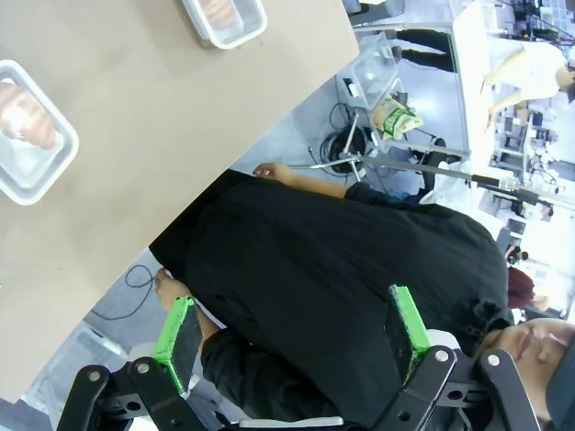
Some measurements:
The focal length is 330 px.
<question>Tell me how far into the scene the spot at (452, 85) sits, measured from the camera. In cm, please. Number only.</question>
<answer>284.6</answer>
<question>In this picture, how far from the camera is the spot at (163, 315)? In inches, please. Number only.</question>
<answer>63.0</answer>
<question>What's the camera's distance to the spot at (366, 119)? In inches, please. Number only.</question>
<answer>89.1</answer>
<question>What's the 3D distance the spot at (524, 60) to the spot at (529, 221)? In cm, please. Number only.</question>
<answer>294.9</answer>
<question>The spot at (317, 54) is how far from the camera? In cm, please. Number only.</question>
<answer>75.2</answer>
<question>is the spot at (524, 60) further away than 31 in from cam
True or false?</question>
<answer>true</answer>
